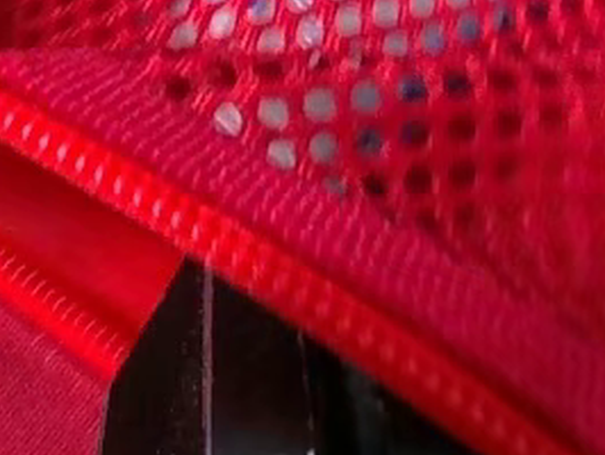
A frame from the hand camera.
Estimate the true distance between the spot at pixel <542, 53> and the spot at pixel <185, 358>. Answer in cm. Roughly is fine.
Just about 5 cm.
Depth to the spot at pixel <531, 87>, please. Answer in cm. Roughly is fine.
It's about 9 cm away.
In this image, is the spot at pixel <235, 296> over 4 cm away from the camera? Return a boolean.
True
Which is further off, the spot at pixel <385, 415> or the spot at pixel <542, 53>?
It's the spot at pixel <542, 53>.
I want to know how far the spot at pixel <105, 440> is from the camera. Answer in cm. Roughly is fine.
That's 6 cm.
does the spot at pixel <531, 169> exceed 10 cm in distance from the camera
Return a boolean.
False
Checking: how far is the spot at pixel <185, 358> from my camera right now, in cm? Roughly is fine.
I'd estimate 6 cm.
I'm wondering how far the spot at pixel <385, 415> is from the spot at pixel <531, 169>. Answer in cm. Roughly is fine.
Around 3 cm.
